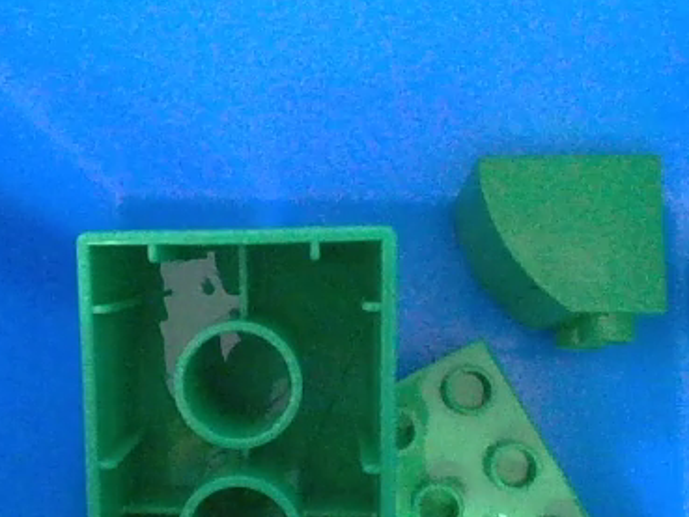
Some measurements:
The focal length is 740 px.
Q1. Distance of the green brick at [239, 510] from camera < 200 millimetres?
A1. yes

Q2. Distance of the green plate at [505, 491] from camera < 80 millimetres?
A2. no

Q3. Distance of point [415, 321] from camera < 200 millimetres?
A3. yes

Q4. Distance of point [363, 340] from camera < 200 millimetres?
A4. yes

